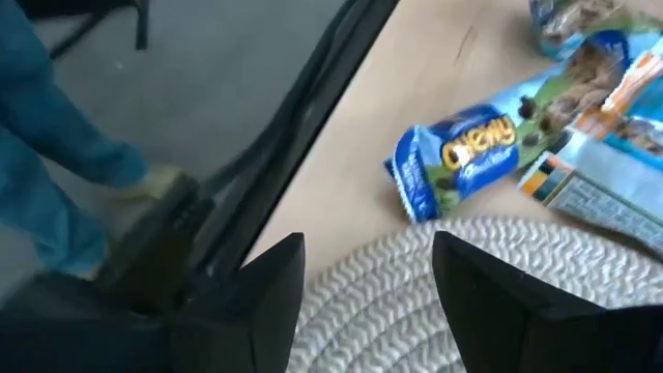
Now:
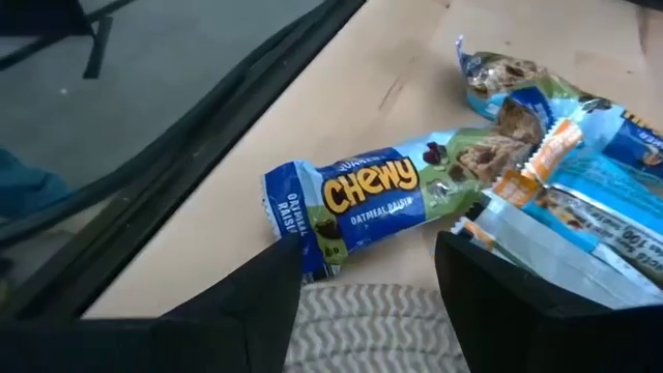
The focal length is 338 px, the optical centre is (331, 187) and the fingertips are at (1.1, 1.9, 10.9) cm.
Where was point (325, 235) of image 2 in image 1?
[443, 188]
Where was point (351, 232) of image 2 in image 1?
[463, 184]
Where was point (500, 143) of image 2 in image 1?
[584, 91]
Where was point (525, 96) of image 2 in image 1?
[604, 38]
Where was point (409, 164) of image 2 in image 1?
[508, 120]
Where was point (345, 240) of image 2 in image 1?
[458, 191]
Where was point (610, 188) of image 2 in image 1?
out of view
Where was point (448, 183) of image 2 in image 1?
[539, 135]
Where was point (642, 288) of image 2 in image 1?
out of view
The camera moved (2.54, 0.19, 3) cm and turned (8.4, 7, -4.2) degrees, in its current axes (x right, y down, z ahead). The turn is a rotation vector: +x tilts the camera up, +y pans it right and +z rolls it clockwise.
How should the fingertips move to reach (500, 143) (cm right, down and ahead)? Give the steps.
Same point in image 1: (584, 91)
Lens distortion: small, but the point shifts too little to triangulate reliably
Depth ≈ 13.1 cm
Right of the camera = (x - centre x) × depth / focal length = (500 - 331) × 13.1 / 338 = 6.6 cm
Down from the camera = (y - centre y) × depth / focal length = (143 - 187) × 13.1 / 338 = -1.7 cm
Offset = (right, down, depth) - fingertips = (6.6, -1.7, 13.1) - (1.1, 1.9, 10.9) = (5.5, -3.6, 2.2) cm
Between the fingers? no
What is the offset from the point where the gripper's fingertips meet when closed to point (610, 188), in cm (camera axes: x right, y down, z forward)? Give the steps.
Same point in image 1: out of view, so can't triangulate
Depth ≈ 12.1 cm
Right of the camera = (x - centre x) × depth / focal length = (610 - 331) × 12.1 / 338 = 10.0 cm
Down from the camera = (y - centre y) × depth / focal length = (188 - 187) × 12.1 / 338 = 0.0 cm
Offset = (right, down, depth) - fingertips = (10.0, 0.0, 12.1) - (1.1, 1.9, 10.9) = (8.9, -1.9, 1.2) cm
Between the fingers? no
